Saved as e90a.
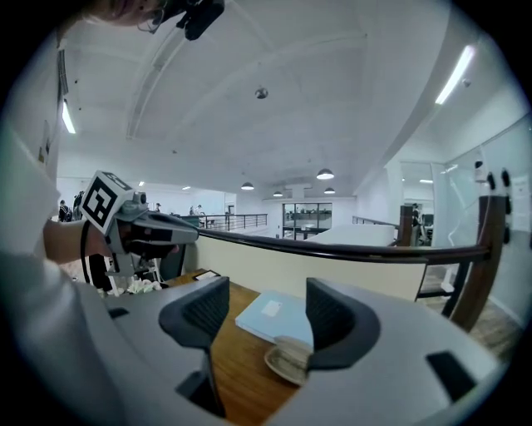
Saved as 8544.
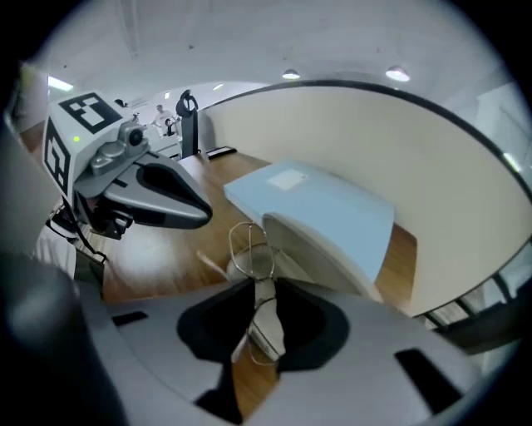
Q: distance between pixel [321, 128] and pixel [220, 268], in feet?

1.3

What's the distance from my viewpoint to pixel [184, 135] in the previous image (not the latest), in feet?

10.3

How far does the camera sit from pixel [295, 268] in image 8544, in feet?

0.5

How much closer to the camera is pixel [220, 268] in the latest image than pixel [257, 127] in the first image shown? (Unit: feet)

9.7

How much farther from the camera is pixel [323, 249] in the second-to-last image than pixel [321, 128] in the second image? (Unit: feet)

0.8

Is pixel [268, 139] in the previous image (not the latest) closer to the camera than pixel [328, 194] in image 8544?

No.

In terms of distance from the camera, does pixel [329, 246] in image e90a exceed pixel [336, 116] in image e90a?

No.

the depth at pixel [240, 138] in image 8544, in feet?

1.8

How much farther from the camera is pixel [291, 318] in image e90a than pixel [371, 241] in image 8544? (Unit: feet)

0.8

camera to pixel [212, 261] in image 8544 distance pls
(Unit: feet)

0.6

